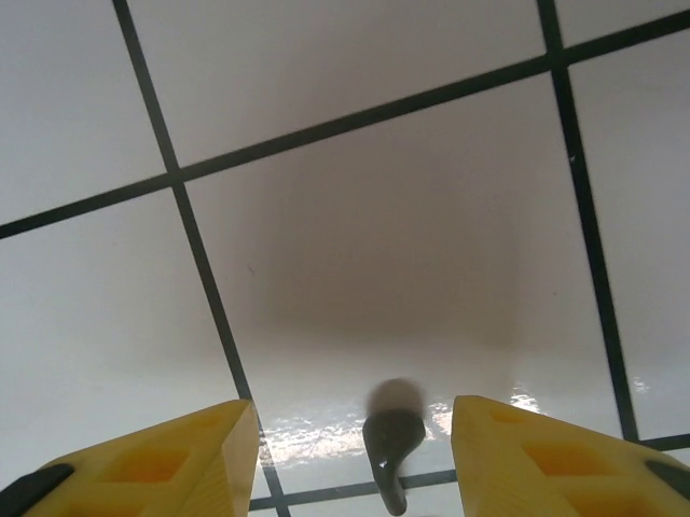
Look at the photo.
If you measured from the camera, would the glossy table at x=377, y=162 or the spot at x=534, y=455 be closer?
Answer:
The spot at x=534, y=455
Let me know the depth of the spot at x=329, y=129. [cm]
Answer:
10.8 cm
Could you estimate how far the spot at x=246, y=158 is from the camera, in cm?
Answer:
11.2 cm
